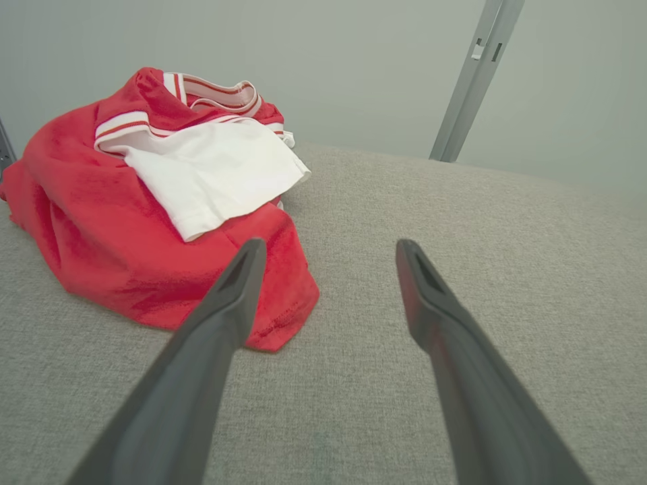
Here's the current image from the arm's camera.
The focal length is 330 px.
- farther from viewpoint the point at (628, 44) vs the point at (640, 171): The point at (640, 171).
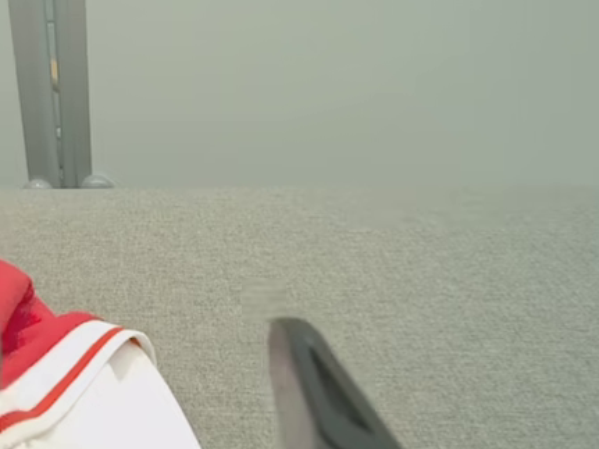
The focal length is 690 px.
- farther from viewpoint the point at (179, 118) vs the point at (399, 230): The point at (179, 118).
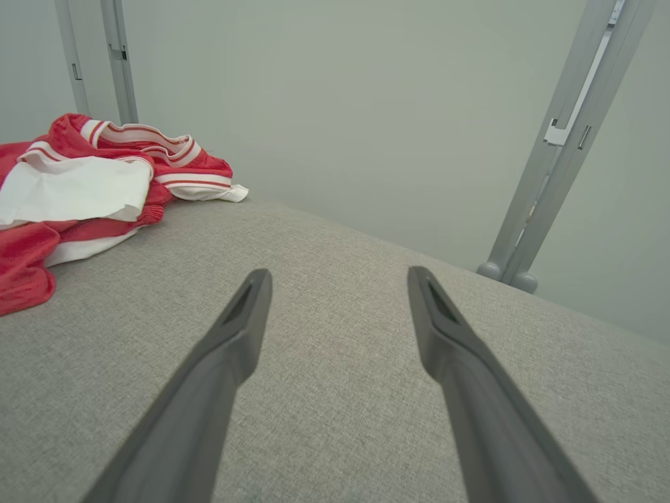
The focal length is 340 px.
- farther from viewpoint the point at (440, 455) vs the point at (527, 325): The point at (527, 325).
